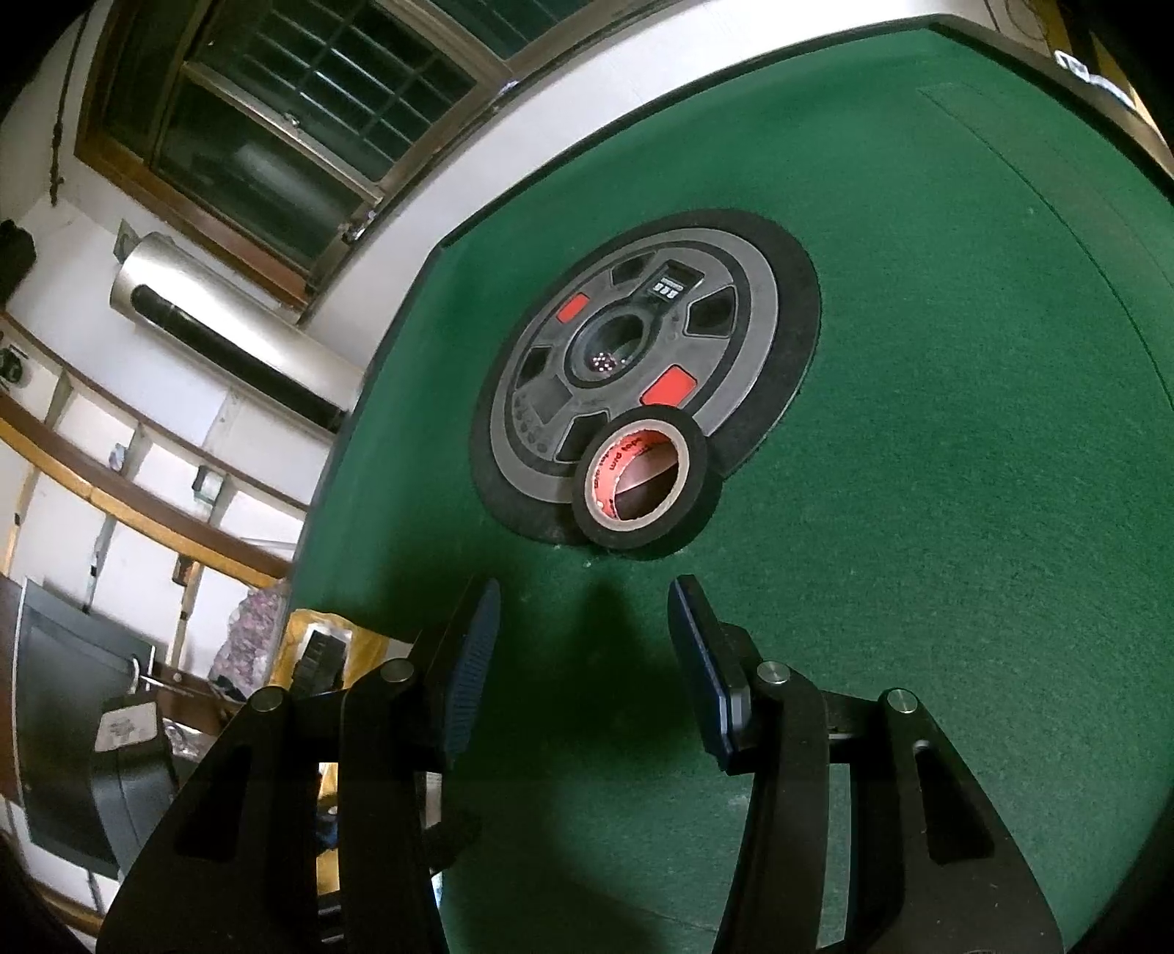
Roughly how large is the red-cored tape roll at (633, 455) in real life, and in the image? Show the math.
Actual size ≈ 6.1 cm
Edges: (618, 416), (666, 553)
Size in pixels = sqrt((666 - 618)^2 + (553 - 416)^2) = 145 px
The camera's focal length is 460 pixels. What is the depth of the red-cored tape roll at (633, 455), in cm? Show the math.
Depth = focal length * actual size / size in pixels = 460 * 6.1 / 145 = 19.4 cm
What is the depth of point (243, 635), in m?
1.288
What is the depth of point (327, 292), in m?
1.531
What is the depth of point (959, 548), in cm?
10.1
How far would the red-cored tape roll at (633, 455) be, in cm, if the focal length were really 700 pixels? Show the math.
Depth = focal length * actual size / size in pixels = 700 * 6.1 / 145 = 29.4 cm
